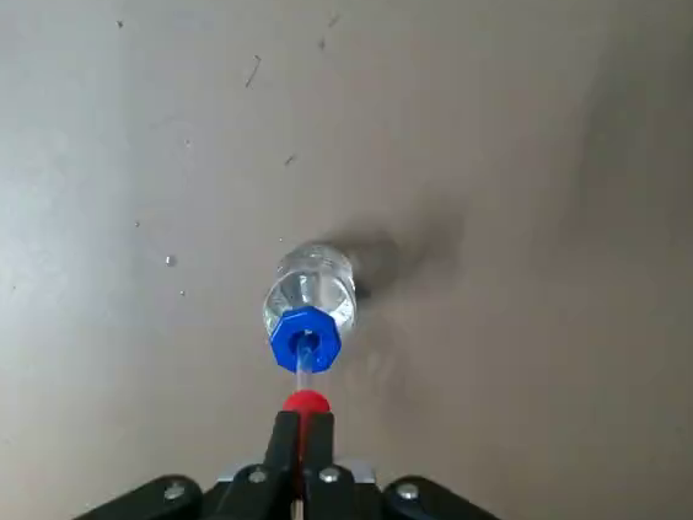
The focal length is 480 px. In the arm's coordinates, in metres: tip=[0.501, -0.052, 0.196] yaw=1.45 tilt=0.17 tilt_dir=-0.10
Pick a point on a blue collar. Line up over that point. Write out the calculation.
Blue collar: pixel (306, 334)
Spot straight below the gripper: (316, 326)
Gap right in the image ≈ -0.005 m
Gap up in the image ≈ -0.006 m
Image right, in the arm's axes = (cos(yaw), sin(yaw)) = (cos(1.45), sin(1.45)) = (0.121, 0.993)
Image up, in the arm's axes = (-sin(yaw), cos(yaw)) = (-0.993, 0.121)
Move = gap right × image right + gap up × image up = -0.005 × (0.121, 0.993) + (-0.006) × (-0.993, 0.121) = (0.005, -0.006) m
New position = tip + move = (0.501, -0.052) + (0.005, -0.006) = (0.506, -0.058) m
Length of the move = √(0.005² + (-0.006)²) = 0.008 m
Lined up to begin with (within 0.02 m)? 0.008 < 0.02, so yes
